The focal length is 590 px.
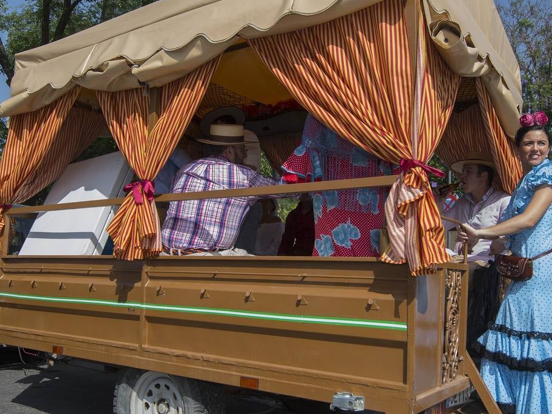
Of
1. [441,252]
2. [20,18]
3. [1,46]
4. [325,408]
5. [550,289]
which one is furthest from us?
[20,18]

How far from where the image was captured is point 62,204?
15.0ft

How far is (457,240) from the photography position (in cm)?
363

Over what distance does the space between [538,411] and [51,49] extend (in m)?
4.45

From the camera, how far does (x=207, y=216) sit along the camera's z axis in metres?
3.98

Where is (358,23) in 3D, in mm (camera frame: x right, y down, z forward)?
(426, -951, 3045)

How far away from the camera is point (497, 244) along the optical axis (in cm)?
361

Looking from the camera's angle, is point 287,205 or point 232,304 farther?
point 287,205

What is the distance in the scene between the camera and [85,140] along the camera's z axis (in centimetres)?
548

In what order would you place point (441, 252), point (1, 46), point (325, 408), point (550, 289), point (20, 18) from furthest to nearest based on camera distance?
point (20, 18), point (1, 46), point (325, 408), point (550, 289), point (441, 252)

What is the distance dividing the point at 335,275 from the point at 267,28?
1427 millimetres

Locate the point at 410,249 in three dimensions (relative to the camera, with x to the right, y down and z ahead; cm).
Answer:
(62, 20, 268)

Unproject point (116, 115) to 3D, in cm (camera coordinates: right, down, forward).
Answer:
(-115, -66, 431)

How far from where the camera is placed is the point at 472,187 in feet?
14.6

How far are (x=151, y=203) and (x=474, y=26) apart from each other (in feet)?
7.49

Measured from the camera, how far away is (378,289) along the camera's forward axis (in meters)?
2.83

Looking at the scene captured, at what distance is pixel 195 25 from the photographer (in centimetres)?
372

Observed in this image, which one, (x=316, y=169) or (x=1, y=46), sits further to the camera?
(x=1, y=46)

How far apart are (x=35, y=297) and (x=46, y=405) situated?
132 cm

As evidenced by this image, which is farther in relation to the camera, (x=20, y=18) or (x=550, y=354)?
(x=20, y=18)

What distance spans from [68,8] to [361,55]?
10.3 m

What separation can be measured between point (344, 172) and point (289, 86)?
2.25ft

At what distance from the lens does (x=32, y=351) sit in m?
6.20
